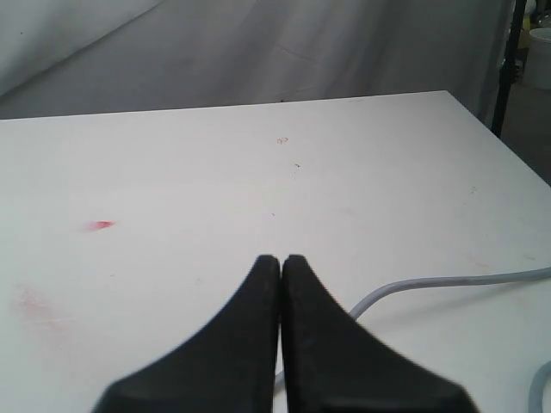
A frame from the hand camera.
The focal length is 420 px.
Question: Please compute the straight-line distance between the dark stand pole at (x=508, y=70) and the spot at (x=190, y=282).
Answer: I'd say 92.0 centimeters.

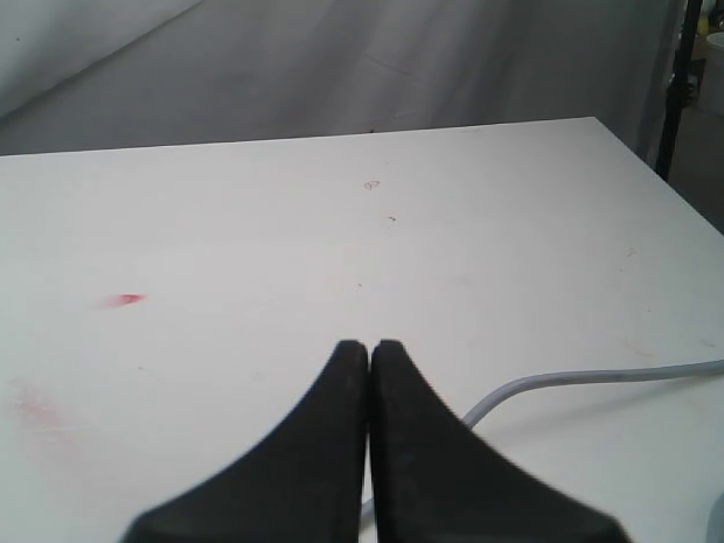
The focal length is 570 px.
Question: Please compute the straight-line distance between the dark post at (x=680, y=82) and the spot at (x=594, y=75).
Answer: I'd say 13.7 centimeters.

